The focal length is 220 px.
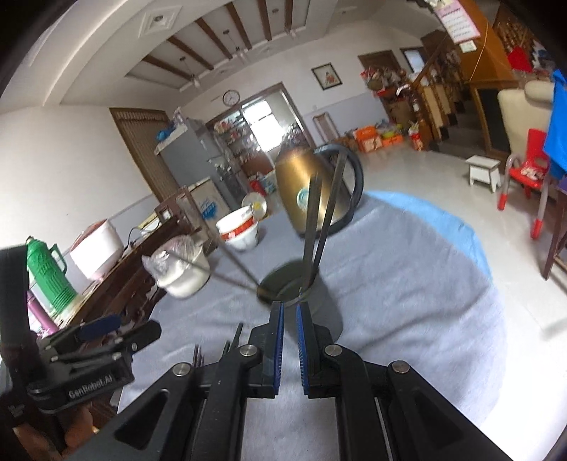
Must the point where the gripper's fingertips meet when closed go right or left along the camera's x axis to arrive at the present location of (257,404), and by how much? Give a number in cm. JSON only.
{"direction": "left", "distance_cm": 3.9}

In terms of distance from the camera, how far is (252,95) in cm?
364.7

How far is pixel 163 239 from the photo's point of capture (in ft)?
2.85

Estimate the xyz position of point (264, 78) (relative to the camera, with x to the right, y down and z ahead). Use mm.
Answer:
(-461, -3537, 3460)

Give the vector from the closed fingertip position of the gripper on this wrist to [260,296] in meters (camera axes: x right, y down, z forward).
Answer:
(-0.032, 0.017, 0.119)

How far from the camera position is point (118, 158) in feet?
5.86

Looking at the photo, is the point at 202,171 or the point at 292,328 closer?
the point at 292,328

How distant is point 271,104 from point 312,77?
107.3cm

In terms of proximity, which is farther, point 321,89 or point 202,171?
point 321,89

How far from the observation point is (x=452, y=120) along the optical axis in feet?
6.37

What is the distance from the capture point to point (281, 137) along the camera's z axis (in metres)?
4.27

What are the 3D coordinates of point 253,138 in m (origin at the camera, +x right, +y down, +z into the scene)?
(-0.709, -2.372, 4.177)

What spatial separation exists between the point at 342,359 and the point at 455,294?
235 mm

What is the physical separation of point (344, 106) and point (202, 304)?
4740 millimetres

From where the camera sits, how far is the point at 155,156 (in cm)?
250.7

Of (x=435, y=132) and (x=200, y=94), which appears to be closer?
(x=435, y=132)

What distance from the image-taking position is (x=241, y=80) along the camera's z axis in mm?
3446

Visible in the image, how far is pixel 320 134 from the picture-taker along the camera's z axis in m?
4.08

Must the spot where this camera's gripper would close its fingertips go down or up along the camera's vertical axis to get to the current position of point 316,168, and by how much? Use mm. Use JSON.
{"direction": "up", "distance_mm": 215}

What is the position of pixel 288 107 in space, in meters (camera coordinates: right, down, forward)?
(0.044, -3.003, 3.884)

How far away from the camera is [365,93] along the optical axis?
11.729 ft

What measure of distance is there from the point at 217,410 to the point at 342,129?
4.86 metres

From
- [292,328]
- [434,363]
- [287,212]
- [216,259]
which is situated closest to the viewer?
[434,363]

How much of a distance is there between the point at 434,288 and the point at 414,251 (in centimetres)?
8.9

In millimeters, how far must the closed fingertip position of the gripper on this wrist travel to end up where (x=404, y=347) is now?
163

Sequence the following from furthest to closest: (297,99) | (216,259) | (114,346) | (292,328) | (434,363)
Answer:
(297,99), (216,259), (292,328), (434,363), (114,346)

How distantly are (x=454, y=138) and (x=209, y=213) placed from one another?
3098 mm
